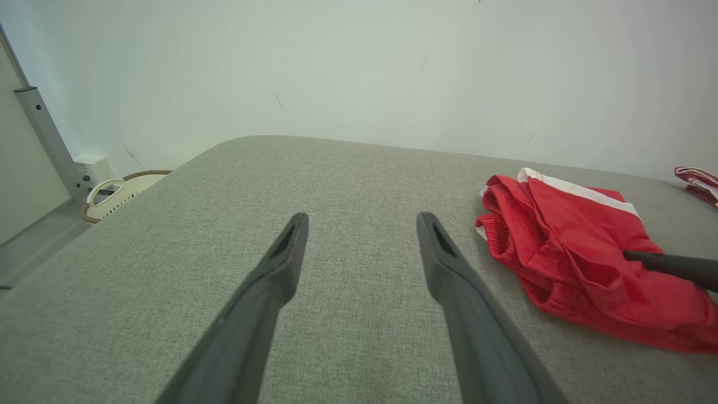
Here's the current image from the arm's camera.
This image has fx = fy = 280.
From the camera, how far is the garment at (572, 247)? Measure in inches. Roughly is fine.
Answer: 7 inches
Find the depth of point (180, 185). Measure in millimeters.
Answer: 321 millimeters
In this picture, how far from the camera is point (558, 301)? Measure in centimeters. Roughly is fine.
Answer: 17 centimeters
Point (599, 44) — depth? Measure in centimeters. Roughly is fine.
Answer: 47 centimeters
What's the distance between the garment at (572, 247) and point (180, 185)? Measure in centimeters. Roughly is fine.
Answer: 38 centimeters
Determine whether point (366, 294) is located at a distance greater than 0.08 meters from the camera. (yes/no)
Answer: yes
